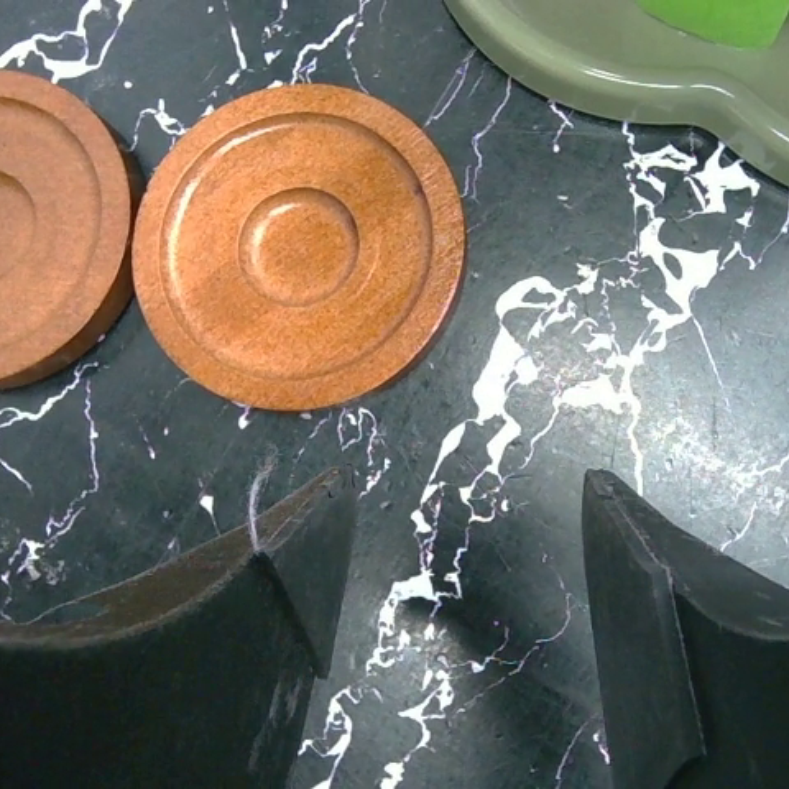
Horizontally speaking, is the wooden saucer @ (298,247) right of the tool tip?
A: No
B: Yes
A
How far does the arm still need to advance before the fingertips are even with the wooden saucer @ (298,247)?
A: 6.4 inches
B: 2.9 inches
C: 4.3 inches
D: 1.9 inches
C
